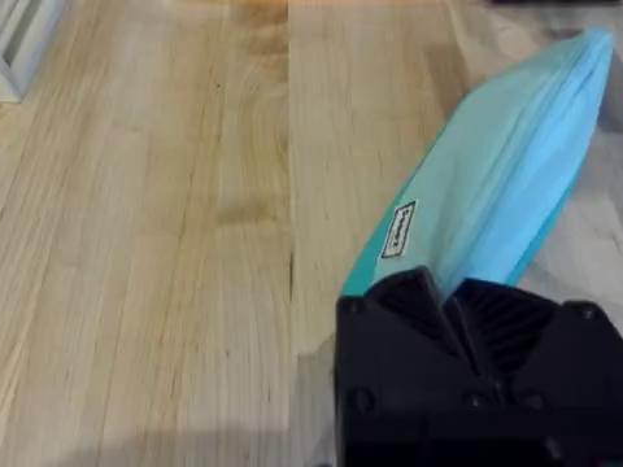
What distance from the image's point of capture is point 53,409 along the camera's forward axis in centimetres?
24.0

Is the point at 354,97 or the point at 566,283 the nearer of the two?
the point at 566,283

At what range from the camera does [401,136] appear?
33.3cm

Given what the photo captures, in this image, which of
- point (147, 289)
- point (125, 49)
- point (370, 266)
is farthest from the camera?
point (125, 49)

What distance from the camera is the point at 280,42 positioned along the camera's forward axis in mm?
373

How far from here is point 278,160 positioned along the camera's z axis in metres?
0.319

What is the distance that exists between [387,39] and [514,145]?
0.678 feet

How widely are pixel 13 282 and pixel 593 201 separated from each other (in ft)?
1.197

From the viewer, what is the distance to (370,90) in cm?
35.4

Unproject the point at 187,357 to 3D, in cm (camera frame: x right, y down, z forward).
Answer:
(-6.6, 6.6, 25.4)

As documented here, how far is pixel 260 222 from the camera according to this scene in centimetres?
29.5

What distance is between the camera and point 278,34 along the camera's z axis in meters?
0.377

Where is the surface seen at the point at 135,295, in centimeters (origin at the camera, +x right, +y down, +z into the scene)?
(-9.9, 3.5, 26.9)

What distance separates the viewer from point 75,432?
0.235m

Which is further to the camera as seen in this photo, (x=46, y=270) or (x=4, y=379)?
(x=46, y=270)

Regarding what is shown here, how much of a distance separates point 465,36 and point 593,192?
6.49 inches

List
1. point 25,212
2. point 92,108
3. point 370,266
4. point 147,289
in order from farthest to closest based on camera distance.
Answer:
point 92,108
point 25,212
point 147,289
point 370,266

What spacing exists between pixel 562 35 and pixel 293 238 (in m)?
0.300

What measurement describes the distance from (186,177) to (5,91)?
136 millimetres

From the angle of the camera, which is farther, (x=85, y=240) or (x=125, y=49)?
(x=125, y=49)

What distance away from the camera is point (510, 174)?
0.681 ft

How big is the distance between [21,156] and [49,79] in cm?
6.8

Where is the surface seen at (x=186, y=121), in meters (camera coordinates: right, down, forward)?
(-0.086, -0.077, 0.331)
